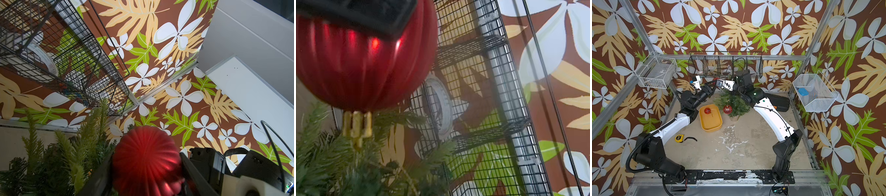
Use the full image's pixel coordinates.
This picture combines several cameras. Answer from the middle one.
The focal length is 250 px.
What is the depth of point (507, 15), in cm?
40.1
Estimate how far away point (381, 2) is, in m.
0.070
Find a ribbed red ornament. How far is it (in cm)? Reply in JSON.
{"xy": [356, 61], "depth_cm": 7.7}
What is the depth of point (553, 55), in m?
0.370
